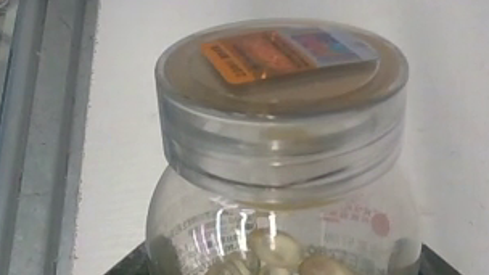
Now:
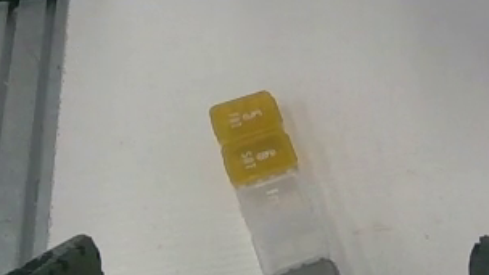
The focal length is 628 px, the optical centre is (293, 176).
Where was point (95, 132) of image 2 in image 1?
[127, 105]
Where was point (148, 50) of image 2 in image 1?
[183, 21]
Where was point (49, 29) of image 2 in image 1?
out of view
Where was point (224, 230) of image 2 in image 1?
hidden
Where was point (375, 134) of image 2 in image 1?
[418, 112]
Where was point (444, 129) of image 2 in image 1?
out of view
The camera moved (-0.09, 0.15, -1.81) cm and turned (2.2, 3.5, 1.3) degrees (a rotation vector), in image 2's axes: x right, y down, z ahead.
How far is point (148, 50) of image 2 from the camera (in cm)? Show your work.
Match in image 1: (183, 21)
Lens distortion: small
Corrected for the turn = (183, 21) rotated by (-2.2, -3.5, -1.3) degrees = (141, 48)
Parallax in x = 141 − 148 = -7 px, too small to triangulate
Depth by eye ≈ 44.3 cm
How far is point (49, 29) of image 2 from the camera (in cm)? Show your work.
Match in image 1: out of view, so can't triangulate
Depth by eye ≈ 46.4 cm
